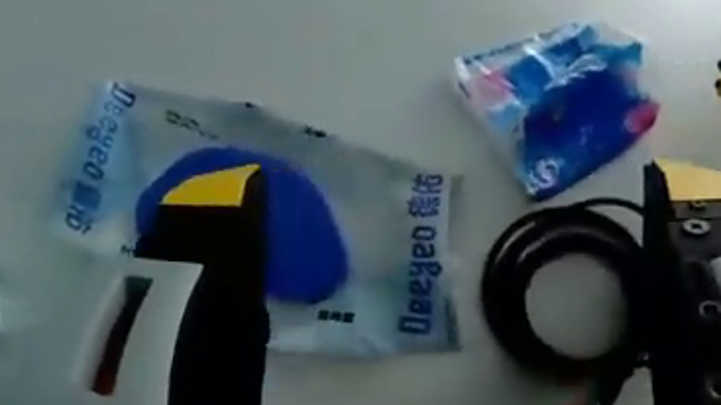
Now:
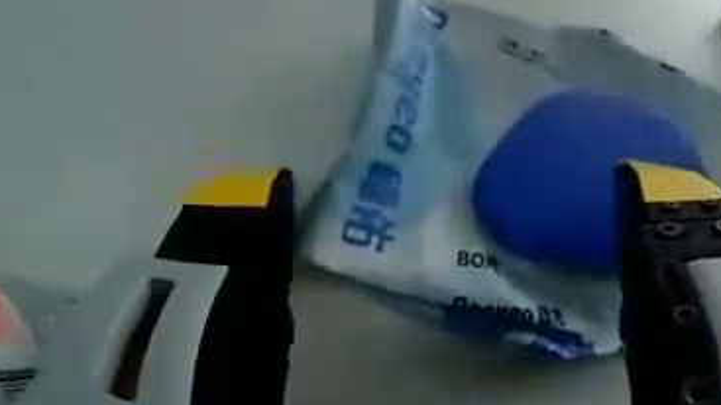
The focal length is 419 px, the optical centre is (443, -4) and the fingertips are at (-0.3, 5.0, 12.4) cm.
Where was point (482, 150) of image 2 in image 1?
[141, 187]
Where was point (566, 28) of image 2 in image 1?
[222, 102]
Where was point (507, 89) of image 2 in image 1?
[165, 148]
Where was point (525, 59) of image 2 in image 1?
[184, 126]
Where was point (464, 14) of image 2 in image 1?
[147, 96]
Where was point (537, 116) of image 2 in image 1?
[178, 169]
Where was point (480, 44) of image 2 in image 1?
[153, 116]
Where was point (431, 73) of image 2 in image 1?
[117, 138]
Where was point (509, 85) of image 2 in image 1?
[167, 145]
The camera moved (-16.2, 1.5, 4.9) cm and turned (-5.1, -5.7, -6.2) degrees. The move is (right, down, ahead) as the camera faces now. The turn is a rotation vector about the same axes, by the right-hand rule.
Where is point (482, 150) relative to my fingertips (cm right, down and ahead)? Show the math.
In image 1: (141, 187)
Lens distortion: too large to triangulate
Estimated depth ≈ 13.3 cm
Right of the camera ≈ 1.3 cm
Down from the camera ≈ 5.1 cm
From the fingertips = (right, down, depth) - fingertips = (1.3, 5.1, 13.3) - (-0.3, 5.0, 12.4) = (1.6, 0.1, 0.9) cm
Between the fingers? maybe
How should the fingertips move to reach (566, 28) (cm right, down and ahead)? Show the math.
In image 1: (222, 102)
Lens distortion: too large to triangulate
Estimated depth ≈ 17.4 cm
Right of the camera ≈ 5.3 cm
Down from the camera ≈ 1.4 cm
From the fingertips = (right, down, depth) - fingertips = (5.3, 1.4, 17.4) - (-0.3, 5.0, 12.4) = (5.6, -3.6, 5.0) cm
Between the fingers? no
